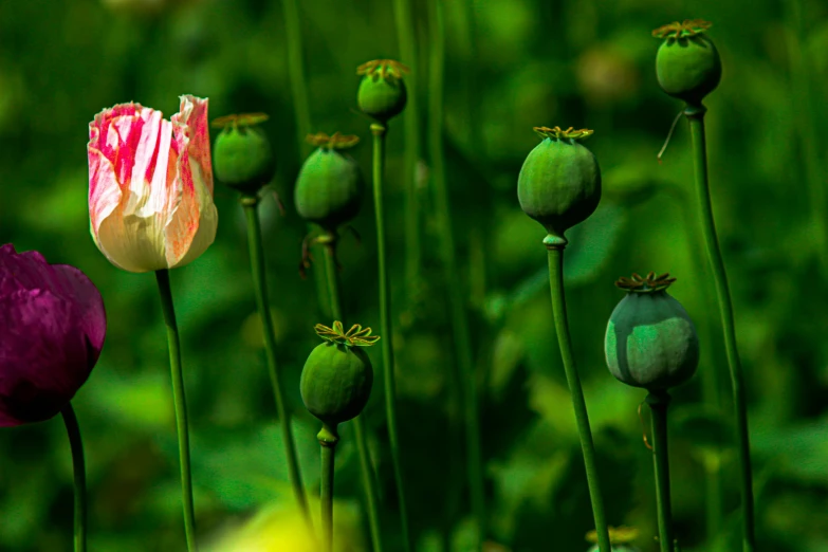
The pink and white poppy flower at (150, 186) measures 5.7 cm across.
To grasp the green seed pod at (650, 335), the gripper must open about 4.0 cm.
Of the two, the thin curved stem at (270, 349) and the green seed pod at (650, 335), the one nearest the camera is the green seed pod.
